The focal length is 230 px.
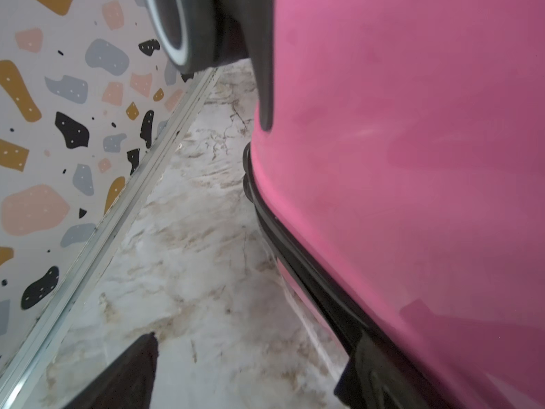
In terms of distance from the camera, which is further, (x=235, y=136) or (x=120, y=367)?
(x=235, y=136)

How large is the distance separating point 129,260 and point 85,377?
99 millimetres

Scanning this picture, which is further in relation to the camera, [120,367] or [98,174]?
[98,174]

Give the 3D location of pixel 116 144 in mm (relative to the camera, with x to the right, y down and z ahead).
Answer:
(-225, -81, 324)

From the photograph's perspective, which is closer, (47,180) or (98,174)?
(47,180)

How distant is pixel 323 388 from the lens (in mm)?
184

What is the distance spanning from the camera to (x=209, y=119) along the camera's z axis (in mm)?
342

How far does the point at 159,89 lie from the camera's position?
1.258 ft

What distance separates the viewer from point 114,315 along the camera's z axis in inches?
8.41

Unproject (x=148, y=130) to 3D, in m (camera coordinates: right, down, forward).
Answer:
(-0.206, -0.114, 0.374)

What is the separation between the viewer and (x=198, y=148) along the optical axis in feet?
1.032

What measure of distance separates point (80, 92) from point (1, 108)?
0.079 m

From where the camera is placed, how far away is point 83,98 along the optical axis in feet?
0.888

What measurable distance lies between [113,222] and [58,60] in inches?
6.89

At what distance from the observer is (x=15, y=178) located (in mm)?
221

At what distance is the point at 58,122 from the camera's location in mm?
250

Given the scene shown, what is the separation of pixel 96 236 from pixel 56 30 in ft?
0.703

